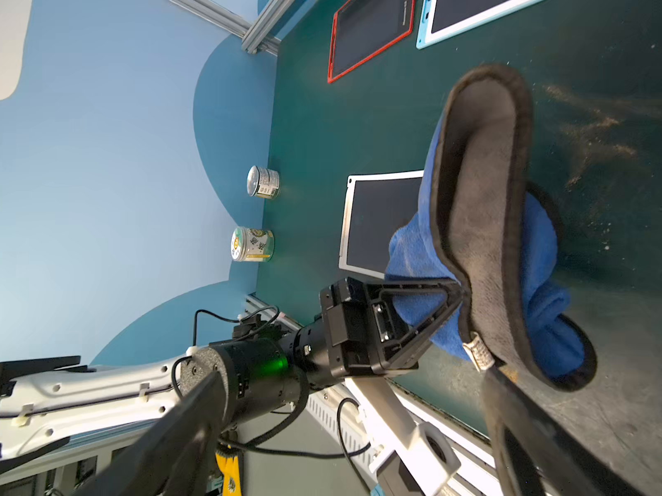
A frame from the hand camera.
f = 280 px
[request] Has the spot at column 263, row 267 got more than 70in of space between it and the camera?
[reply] nope
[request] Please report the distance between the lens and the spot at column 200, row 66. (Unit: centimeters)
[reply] About 73cm.
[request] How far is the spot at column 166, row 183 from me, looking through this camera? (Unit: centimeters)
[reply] That's 72cm.
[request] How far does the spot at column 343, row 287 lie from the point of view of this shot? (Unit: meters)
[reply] It's roughly 0.23m from the lens.
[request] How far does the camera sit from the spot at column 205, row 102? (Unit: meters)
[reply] It's roughly 0.75m from the lens.
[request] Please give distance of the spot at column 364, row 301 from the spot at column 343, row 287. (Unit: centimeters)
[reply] It's about 2cm.
